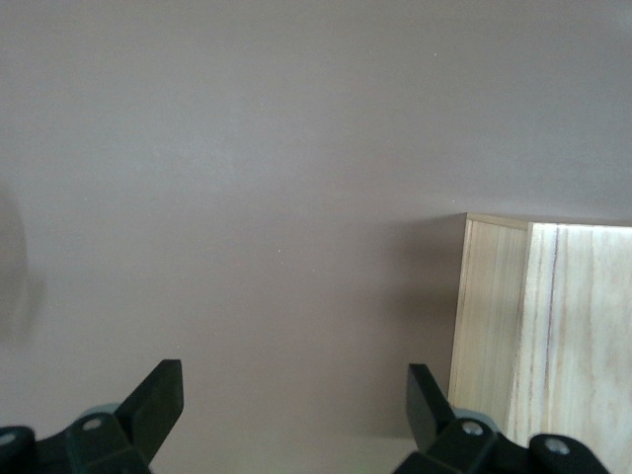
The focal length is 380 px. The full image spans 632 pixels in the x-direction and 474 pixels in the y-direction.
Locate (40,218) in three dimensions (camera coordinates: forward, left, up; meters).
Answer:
(0.653, 0.479, 0.039)

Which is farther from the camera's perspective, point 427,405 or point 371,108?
point 371,108

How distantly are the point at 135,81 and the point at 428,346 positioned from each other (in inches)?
26.00

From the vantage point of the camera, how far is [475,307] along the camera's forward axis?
0.583 meters

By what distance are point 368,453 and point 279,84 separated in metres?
0.661

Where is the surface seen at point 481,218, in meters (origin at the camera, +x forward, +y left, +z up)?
(0.584, -0.249, 0.034)

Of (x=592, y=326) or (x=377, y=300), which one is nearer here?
(x=592, y=326)

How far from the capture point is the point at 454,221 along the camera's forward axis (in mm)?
634

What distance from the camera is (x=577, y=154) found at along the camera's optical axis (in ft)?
2.016

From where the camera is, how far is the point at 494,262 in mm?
522

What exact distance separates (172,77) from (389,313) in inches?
20.93

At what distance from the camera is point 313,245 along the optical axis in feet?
2.119

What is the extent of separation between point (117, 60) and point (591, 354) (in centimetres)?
79.1

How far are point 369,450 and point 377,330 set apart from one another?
0.749ft

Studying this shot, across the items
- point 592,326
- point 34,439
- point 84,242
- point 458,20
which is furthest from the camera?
point 84,242

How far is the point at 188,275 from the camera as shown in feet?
2.161

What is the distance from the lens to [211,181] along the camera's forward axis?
63.7 centimetres

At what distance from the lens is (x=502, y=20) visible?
1.946 feet

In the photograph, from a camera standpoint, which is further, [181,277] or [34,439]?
[181,277]

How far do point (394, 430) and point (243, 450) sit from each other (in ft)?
0.912

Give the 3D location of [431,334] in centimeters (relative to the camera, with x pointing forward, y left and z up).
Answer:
(65.9, -19.3, -16.1)

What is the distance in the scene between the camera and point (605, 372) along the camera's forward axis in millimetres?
442

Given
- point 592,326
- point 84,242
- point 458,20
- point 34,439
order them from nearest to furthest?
1. point 34,439
2. point 592,326
3. point 458,20
4. point 84,242
